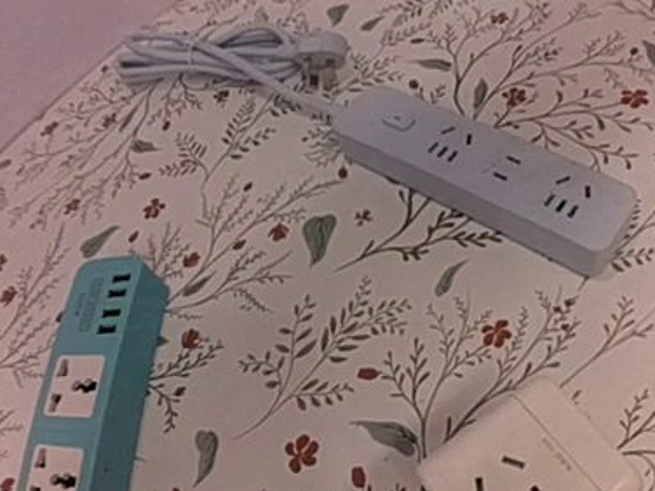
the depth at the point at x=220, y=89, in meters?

0.443

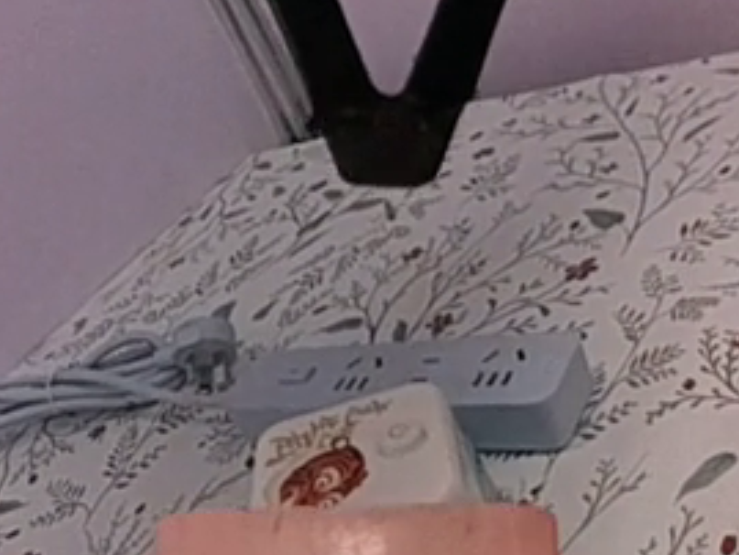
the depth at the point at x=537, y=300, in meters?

0.449

